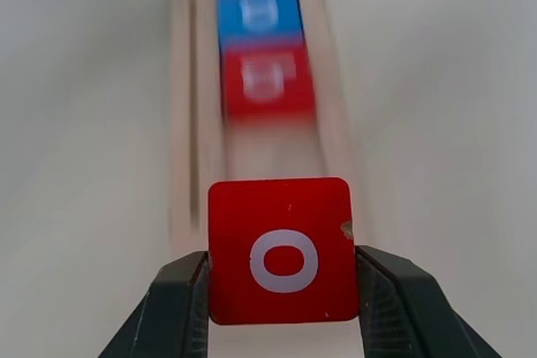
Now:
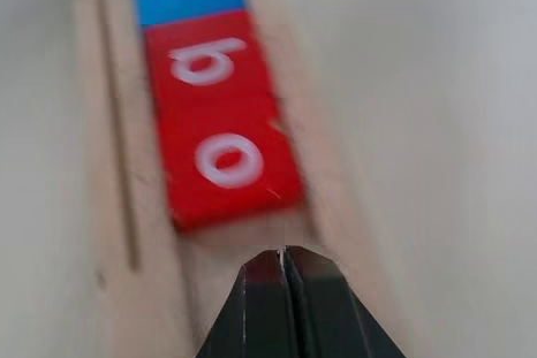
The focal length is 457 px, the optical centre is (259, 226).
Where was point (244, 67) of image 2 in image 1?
moved
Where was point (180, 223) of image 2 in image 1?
moved
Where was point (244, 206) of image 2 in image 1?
moved
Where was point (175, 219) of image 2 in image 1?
moved
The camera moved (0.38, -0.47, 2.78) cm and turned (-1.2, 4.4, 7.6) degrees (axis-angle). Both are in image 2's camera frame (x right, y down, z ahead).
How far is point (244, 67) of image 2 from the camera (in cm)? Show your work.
Match in image 1: it moved, so can't triangulate
Estimated depth ≈ 12.3 cm
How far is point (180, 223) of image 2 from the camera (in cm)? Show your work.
Match in image 1: it moved, so can't triangulate
Estimated depth ≈ 10.5 cm
